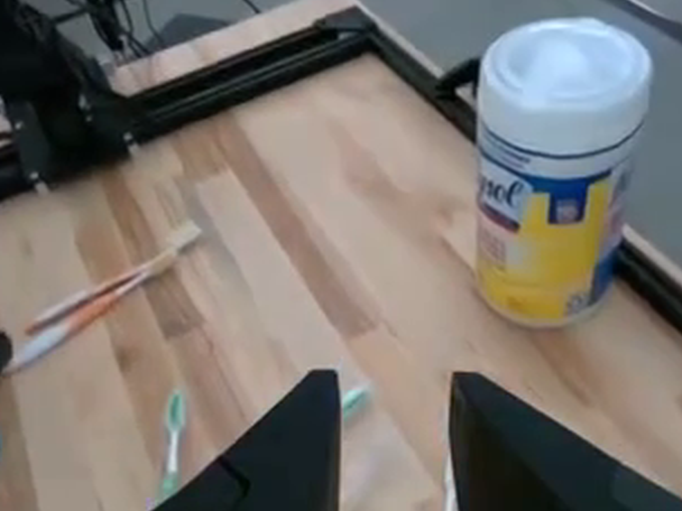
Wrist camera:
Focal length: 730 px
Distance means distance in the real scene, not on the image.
The distance separating the spot at (10, 478) and the spot at (218, 478) is roughly 554 mm.
Of the spot at (10, 478) and the spot at (5, 97), the one in front from the camera's view is the spot at (10, 478).
The estimated depth of the spot at (595, 321) from the camera is 578 mm.
Along the camera's viewing axis, the spot at (526, 16) is 2521 mm out.
